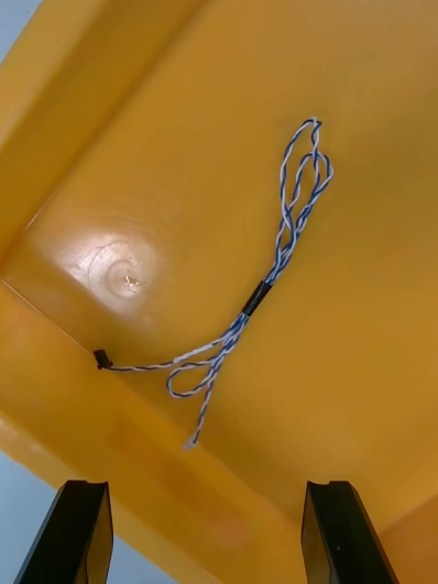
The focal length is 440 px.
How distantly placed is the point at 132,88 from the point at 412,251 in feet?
0.493

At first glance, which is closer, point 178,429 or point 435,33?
point 435,33

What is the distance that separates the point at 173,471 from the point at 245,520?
0.170 feet

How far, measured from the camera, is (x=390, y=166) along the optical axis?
0.644 ft

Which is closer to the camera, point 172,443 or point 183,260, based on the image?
point 183,260

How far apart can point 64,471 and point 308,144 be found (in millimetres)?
178

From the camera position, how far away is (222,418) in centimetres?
24.5

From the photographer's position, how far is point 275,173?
7.92 inches

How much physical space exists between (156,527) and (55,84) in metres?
0.184

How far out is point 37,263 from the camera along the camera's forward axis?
224mm

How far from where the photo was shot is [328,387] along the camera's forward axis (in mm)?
234

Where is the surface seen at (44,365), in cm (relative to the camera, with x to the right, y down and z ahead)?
(-8.6, 3.6, 21.2)

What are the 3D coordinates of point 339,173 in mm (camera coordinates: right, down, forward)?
(55, -55, 199)

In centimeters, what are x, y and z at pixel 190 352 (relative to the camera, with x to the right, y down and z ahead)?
(-1.5, 3.2, 23.0)

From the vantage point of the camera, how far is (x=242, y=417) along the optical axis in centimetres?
24.3

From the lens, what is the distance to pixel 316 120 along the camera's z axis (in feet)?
0.624

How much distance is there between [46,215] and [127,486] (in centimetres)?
13.6

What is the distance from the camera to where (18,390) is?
190 millimetres

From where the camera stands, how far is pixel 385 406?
0.234 meters

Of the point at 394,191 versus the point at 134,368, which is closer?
the point at 394,191

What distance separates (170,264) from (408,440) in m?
0.161
